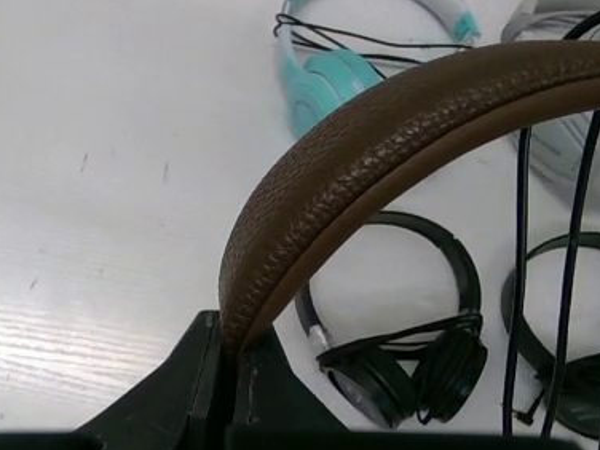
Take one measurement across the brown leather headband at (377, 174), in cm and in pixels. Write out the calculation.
Real size ≈ 8.0 cm
Edge pixels: (220, 272), (592, 41)
Apparent size = √((592 - 220)² + (272 - 41)²) = 438 px
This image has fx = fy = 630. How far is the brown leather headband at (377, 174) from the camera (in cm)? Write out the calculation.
Depth = focal length · real size / apparent size = 630 · 8.0 / 438 = 11.5 cm
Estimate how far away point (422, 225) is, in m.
0.510
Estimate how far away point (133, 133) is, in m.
0.504
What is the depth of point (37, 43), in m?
0.506
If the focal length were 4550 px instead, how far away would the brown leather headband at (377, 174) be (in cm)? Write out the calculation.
Depth = focal length · real size / apparent size = 4550 · 8.0 / 438 = 83.1 cm
